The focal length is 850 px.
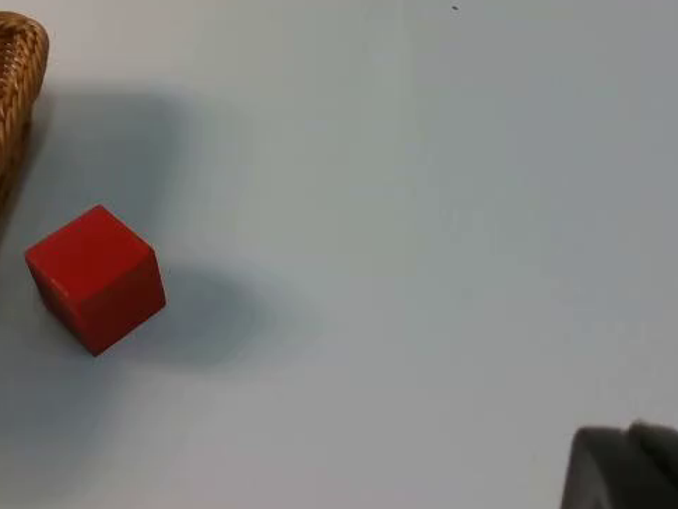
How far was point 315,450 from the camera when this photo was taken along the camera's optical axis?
41.6cm

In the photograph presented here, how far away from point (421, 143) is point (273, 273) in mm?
147

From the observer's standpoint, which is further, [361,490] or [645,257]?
[645,257]

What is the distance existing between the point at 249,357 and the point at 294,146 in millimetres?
171

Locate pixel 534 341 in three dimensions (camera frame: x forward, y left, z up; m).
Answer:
(0.460, -0.104, -0.047)

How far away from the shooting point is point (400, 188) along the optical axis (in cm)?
53.9

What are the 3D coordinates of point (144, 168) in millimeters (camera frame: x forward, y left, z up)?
(550, 126, 56)

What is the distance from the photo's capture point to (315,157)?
0.558 m

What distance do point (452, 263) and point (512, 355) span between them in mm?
70

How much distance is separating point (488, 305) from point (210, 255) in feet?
0.535

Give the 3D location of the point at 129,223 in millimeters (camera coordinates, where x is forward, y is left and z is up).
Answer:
(518, 129, 19)

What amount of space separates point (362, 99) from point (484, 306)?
0.639 ft

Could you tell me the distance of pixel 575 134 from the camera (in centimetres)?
57.3

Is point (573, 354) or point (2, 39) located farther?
point (2, 39)

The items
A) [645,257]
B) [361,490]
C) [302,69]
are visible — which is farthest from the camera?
[302,69]

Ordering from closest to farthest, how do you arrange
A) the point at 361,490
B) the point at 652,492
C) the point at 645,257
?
the point at 652,492, the point at 361,490, the point at 645,257

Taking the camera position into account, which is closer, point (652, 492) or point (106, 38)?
point (652, 492)

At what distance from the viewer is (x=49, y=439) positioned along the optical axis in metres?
0.420

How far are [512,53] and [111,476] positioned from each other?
414mm

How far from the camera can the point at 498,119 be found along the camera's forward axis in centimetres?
58.4

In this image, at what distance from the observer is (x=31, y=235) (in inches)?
20.13

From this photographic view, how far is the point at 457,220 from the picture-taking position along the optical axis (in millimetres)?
520

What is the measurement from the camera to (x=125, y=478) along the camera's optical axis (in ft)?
1.332
